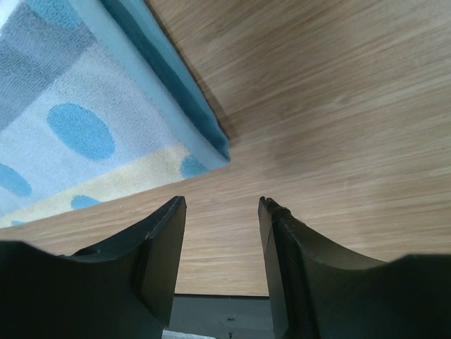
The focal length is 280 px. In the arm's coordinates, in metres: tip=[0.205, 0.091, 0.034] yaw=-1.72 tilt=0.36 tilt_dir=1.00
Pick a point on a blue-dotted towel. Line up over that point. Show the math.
Blue-dotted towel: pixel (107, 119)
Going straight down, the gripper lands at: (235, 172)
Error right in the image ≈ -0.081 m
Error up in the image ≈ 0.023 m
Image right, in the arm's axes = (cos(yaw), sin(yaw)) = (cos(-1.72), sin(-1.72)) = (-0.149, -0.989)
Image up, in the arm's axes = (-sin(yaw), cos(yaw)) = (0.989, -0.149)
Move = error right × image right + error up × image up = -0.081 × (-0.149, -0.989) + 0.023 × (0.989, -0.149) = (0.035, 0.077) m
New position = tip + move = (0.205, 0.091) + (0.035, 0.077) = (0.240, 0.168) m
Distance to move = √(0.035² + 0.077²) = 0.085 m
Lined up before the move (within 0.02 m)? 0.085 ≥ 0.02, so no
